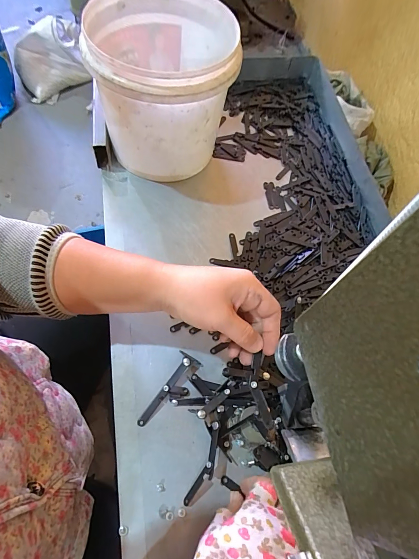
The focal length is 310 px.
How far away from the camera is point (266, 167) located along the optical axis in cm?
52.8

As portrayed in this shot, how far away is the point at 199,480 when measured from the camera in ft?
0.933

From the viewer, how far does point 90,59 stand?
0.367 metres

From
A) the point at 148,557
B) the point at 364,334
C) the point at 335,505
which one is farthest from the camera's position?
the point at 148,557

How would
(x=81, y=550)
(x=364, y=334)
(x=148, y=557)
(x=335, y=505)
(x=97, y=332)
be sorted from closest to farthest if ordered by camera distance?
(x=364, y=334)
(x=335, y=505)
(x=148, y=557)
(x=81, y=550)
(x=97, y=332)

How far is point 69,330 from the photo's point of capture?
0.511 m

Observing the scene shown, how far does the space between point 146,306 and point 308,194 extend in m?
0.339

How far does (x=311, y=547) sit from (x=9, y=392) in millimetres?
261

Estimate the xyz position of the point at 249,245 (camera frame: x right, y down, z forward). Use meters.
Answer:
(0.055, -0.044, 0.448)

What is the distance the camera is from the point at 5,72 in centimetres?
154.2

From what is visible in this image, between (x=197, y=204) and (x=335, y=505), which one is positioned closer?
(x=335, y=505)

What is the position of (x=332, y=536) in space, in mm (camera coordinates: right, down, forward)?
(55, 116, 128)

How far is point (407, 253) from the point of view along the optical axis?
0.077 meters

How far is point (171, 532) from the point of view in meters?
0.271

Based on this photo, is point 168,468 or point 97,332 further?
point 97,332

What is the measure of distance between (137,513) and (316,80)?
2.363 ft

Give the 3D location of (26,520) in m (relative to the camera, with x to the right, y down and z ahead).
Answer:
(-0.150, 0.197, 0.221)

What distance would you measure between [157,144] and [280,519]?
43.6cm

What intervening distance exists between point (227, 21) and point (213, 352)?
42.0cm

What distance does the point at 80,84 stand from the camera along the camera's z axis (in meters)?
1.662

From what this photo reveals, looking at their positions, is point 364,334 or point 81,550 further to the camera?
point 81,550

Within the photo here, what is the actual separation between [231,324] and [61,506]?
238 mm

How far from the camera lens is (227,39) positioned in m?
0.448
